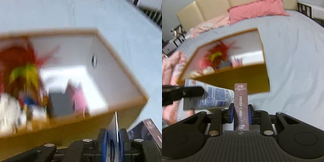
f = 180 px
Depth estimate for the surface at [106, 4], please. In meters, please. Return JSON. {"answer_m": 0.957}
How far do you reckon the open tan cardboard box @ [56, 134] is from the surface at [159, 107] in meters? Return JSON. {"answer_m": 0.316}
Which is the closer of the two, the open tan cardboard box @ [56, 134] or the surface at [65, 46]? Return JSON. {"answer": "open tan cardboard box @ [56, 134]"}
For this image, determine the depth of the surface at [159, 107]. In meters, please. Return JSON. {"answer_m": 0.438}
